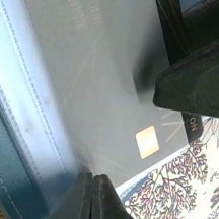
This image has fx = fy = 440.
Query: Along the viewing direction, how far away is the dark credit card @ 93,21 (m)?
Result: about 0.139 metres
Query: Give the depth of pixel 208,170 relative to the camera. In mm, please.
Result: about 209 millimetres
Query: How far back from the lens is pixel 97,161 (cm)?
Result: about 15.0 centimetres
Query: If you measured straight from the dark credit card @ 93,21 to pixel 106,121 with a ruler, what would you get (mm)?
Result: about 34 millimetres
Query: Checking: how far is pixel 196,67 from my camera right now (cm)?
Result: about 13.8 centimetres
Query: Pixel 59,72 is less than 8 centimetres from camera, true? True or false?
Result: false
